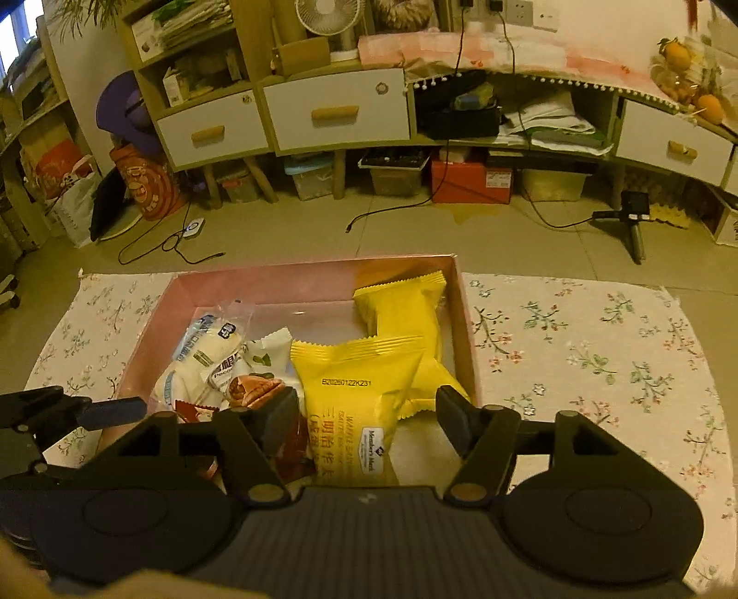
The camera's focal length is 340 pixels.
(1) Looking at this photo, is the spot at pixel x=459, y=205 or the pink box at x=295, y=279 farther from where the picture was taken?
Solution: That's the spot at pixel x=459, y=205.
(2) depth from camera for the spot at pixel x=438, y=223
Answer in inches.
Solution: That's 35.1in.
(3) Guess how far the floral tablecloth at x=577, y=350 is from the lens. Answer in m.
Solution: It's 0.235m away.
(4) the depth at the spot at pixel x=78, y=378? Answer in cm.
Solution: I'd say 28.6cm.
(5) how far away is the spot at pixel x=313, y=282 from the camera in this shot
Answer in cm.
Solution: Looks like 28.7cm.
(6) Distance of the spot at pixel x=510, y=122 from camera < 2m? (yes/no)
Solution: yes
